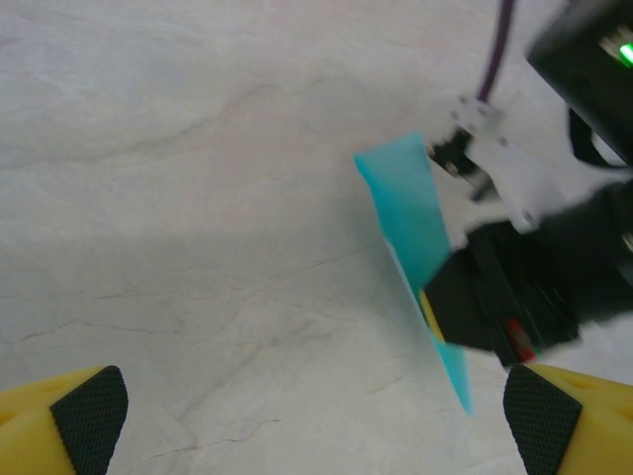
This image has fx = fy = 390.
camera distance: point x=327, y=57 less than point x=531, y=284?
no
Which one is more in the foreground, point x=97, y=329 or point x=476, y=116?
point x=476, y=116
Where along the depth axis is point x=74, y=52, counting from the camera? (in m) A rough figure will do.
roughly 0.31 m
Is the camera more than 0.3 m away from point x=348, y=79?
yes
Depth reading at point x=40, y=406? (in m) A rough figure will do.
roughly 0.07 m
